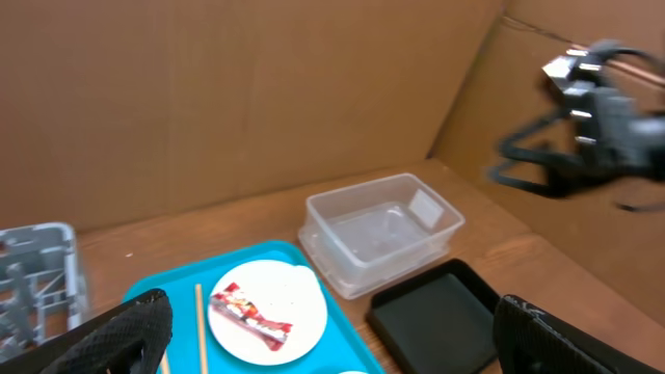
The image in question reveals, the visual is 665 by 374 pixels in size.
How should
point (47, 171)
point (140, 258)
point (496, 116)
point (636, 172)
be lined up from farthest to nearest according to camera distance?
1. point (496, 116)
2. point (140, 258)
3. point (47, 171)
4. point (636, 172)

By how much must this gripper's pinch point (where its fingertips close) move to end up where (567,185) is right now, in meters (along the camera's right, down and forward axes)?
(0.239, -0.036, 0.244)

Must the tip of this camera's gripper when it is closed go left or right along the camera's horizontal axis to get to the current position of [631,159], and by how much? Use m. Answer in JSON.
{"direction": "right", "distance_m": 0.244}

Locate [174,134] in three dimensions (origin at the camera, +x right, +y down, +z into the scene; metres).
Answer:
(-0.272, -0.091, 0.575)

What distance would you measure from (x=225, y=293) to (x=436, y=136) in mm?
832

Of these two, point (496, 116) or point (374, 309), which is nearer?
point (374, 309)

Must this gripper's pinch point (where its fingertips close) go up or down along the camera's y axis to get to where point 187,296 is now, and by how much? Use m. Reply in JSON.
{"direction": "down", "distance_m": 0.141}

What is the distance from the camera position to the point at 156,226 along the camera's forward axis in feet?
2.098

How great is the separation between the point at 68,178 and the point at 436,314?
669 mm

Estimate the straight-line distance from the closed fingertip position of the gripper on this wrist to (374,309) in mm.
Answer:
552

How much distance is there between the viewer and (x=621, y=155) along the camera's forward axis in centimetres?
27.2

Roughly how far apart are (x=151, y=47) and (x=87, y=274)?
366 mm

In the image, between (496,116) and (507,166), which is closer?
(507,166)

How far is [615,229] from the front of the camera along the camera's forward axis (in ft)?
2.707

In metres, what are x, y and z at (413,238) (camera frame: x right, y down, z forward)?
(0.187, 0.119, 0.793)

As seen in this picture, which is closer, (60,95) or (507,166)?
(507,166)

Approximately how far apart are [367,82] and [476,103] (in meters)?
0.438

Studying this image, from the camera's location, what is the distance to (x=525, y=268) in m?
0.821

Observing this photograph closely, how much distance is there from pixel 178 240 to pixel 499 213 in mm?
864

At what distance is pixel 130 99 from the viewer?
49.9 cm

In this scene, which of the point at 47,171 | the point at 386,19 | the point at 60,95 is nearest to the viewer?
the point at 60,95

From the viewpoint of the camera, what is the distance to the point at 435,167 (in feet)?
3.694

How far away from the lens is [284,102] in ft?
2.195

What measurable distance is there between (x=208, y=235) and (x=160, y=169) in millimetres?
151

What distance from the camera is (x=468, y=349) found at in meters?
0.592

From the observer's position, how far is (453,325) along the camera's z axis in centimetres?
62.5

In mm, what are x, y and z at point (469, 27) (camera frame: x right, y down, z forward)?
(346, -409, 855)
